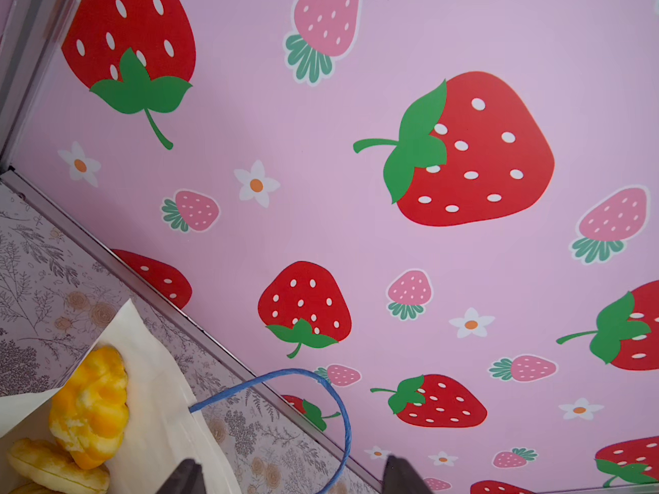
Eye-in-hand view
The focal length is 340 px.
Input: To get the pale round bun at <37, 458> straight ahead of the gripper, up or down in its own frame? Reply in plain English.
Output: It's down.
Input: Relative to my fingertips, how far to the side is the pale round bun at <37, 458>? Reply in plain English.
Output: That's 0.256 meters left.
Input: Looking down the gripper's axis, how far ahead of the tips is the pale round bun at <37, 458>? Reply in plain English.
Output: 0.160 meters in the pointing direction.
